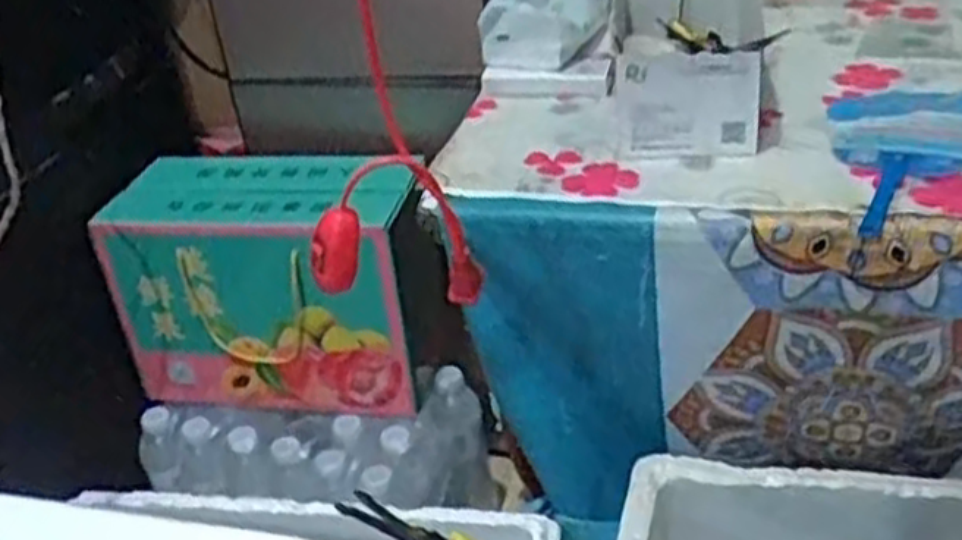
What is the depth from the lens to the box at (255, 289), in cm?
113.6
